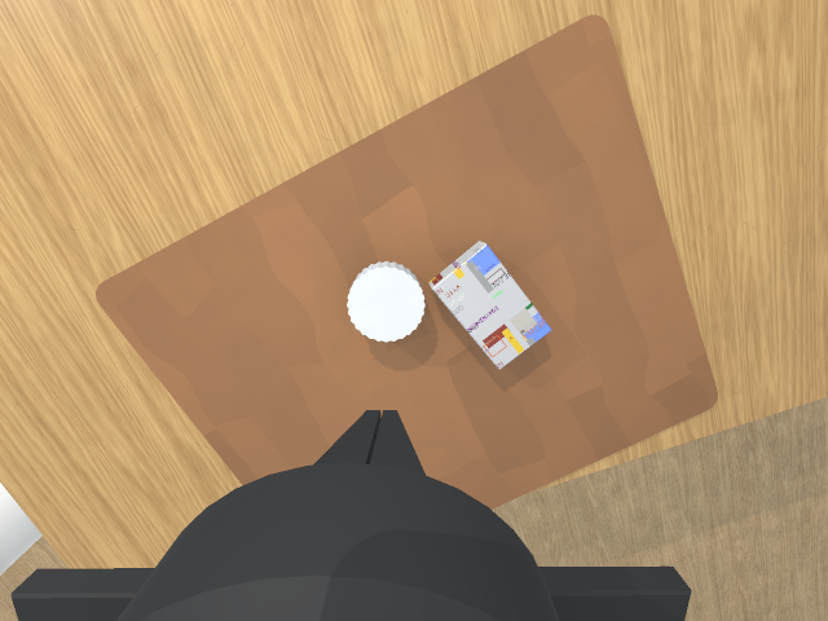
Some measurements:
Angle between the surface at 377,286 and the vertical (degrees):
90
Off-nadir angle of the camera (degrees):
16
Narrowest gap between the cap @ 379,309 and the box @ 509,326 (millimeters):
5
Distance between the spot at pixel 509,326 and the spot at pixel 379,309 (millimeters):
76
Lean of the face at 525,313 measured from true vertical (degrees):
90
